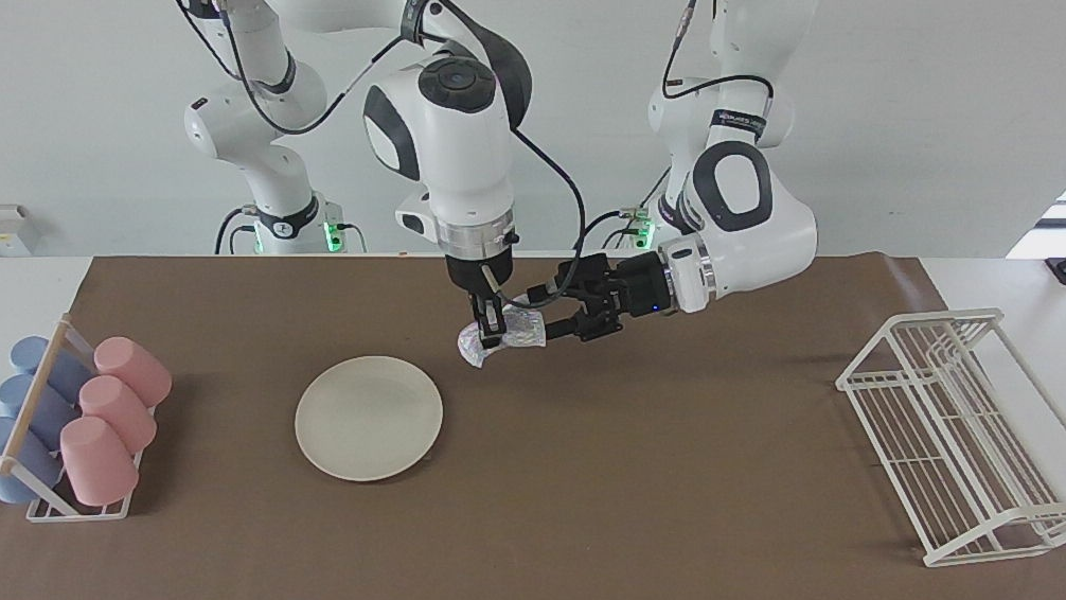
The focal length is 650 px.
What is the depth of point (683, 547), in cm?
91.9
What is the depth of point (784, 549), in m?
0.916
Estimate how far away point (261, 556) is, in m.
0.899
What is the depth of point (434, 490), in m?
0.964
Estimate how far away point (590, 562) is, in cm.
90.2
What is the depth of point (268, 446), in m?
1.000
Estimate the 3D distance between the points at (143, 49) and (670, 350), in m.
1.389
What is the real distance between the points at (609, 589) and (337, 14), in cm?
77.9
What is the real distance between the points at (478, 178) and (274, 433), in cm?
59.2
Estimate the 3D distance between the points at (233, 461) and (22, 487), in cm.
25.9
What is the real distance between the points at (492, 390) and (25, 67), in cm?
142.2
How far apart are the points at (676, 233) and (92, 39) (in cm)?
138.9
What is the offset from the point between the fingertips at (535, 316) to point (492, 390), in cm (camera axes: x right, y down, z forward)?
-5.6, 9.9, 23.1
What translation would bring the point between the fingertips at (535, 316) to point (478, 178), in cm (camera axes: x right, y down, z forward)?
-6.9, -10.2, -24.2
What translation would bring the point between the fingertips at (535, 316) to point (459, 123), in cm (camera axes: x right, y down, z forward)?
-8.5, -13.6, -28.2
